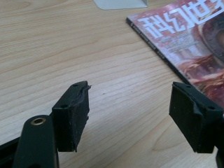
Between the magazine at (207, 49) and the surface at (111, 67), the one that comes first in depth is the surface at (111, 67).
Between the surface at (46, 38) and the surface at (101, 113), the one that comes first in depth is the surface at (101, 113).
Between the surface at (176, 139) and the surface at (134, 54), the one that comes first in depth is the surface at (176, 139).
Between the surface at (16, 103) and the surface at (103, 24), the one that comes first in depth is the surface at (16, 103).
Measured in 3D, the distance from the surface at (101, 113) to the magazine at (207, 49) is one hundred sixty-eight millimetres.
From the surface at (111, 67) to the surface at (16, 103) it is ninety millimetres.
